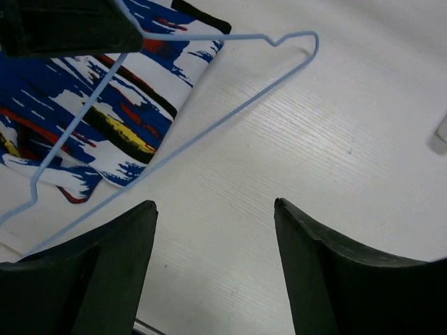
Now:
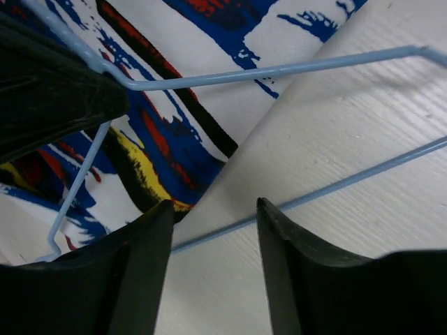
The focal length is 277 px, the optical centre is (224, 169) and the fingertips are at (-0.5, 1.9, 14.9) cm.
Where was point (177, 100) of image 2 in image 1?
[142, 93]
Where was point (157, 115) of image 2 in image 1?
[130, 103]
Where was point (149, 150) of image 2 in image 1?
[127, 122]
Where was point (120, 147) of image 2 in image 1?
[107, 124]
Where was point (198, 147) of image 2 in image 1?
[158, 114]
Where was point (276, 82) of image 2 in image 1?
[191, 79]
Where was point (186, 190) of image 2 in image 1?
[154, 139]
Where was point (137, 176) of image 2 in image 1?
[122, 137]
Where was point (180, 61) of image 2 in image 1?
[142, 74]
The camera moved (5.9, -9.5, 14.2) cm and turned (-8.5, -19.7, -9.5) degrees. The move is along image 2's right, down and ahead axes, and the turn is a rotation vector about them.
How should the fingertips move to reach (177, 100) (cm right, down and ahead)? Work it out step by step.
Same point in image 1: (142, 93)
Lens distortion: small
Corrected for the turn = (142, 93) rotated by (8.5, 19.7, 9.5) degrees = (255, 45)
Shift in x = 255 − 177 = 78 px
Pixels from centre = 255 − 224 = 31 px
Depth = (focal length × move right − pixels from centre × move ahead) ÷ shift = (277 × 5.9 − 31 × 14.2) ÷ 78 = (1634.3 − 440.2) ÷ 78 = 1194.1 ÷ 78 = 15.3 cm
Right of the camera = (x − centre x) × depth ÷ focal length = (177 − 224) × 15.3 ÷ 277 = -2.6 cm
Down from the camera = (y − centre y) × depth ÷ focal length = (100 − 169) × 15.3 ÷ 277 = -3.8 cm
Offset = (right, down, depth) − fingertips = (-2.6, -3.8, 15.3) − (-0.5, 1.9, 14.9) = (-2.1, -5.7, 0.4) cm
Is that point where the fingertips would close? no
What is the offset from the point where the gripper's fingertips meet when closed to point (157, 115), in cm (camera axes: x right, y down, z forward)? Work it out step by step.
Same point in image 1: (130, 103)
Lens distortion: small
Corrected for the turn = (130, 103) rotated by (8.5, 19.7, 9.5) degrees = (242, 55)
Shift in x = 242 − 157 = 85 px
Pixels from centre = 242 − 224 = 18 px
Depth = (focal length × move right − pixels from centre × move ahead) ÷ shift = (277 × 5.9 − 18 × 14.2) ÷ 85 = (1634.3 − 255.6) ÷ 85 = 1378.7 ÷ 85 = 16.2 cm
Right of the camera = (x − centre x) × depth ÷ focal length = (157 − 224) × 16.2 ÷ 277 = -3.9 cm
Down from the camera = (y − centre y) × depth ÷ focal length = (115 − 169) × 16.2 ÷ 277 = -3.2 cm
Offset = (right, down, depth) − fingertips = (-3.9, -3.2, 16.2) − (-0.5, 1.9, 14.9) = (-3.4, -5.1, 1.3) cm
Is that point where the fingertips would close? no
